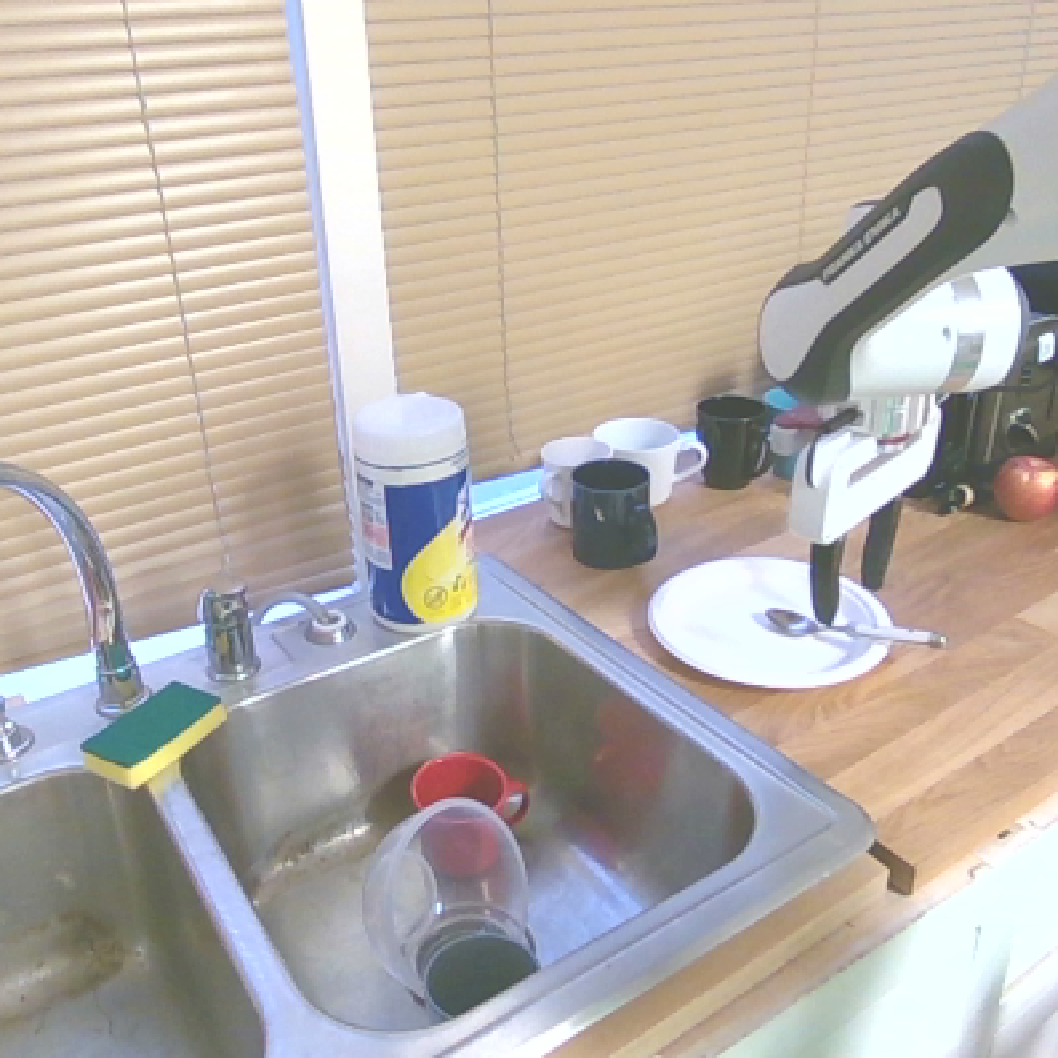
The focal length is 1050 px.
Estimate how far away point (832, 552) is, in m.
0.856
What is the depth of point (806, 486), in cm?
81.3
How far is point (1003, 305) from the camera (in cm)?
70.0
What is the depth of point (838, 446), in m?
0.810
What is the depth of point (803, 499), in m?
0.817
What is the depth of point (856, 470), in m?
0.832
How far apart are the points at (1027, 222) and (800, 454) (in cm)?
30.0
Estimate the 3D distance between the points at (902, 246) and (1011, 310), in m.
0.152
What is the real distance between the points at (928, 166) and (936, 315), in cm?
14.4
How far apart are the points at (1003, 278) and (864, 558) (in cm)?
31.9
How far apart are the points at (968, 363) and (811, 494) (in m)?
0.155
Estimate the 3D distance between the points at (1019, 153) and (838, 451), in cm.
30.5
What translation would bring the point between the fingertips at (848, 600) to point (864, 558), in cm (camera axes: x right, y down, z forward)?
2.3, -3.6, 2.3
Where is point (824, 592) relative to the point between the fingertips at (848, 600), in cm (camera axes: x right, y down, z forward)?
-3.7, -1.2, -4.5
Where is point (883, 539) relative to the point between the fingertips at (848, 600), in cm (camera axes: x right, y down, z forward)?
3.2, -5.4, 0.4
